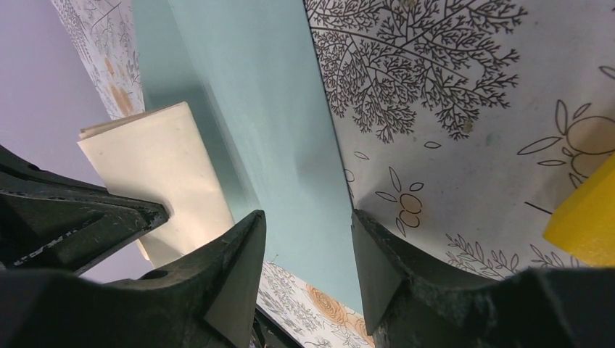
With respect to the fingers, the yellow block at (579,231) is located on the right.
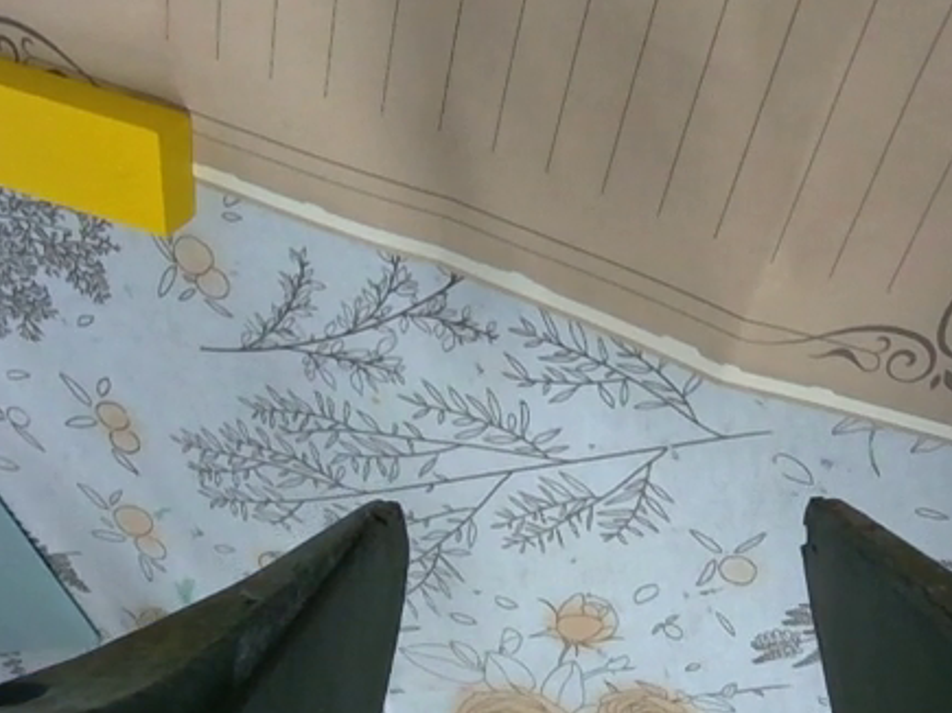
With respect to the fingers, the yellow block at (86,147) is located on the left.
